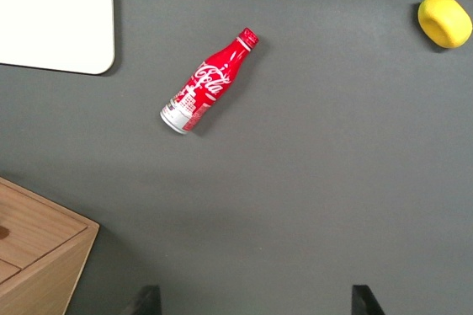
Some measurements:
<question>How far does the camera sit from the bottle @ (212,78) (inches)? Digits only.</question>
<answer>18.1</answer>
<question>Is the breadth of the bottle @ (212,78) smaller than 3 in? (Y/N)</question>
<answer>Y</answer>
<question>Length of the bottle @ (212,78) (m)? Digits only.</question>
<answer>0.182</answer>
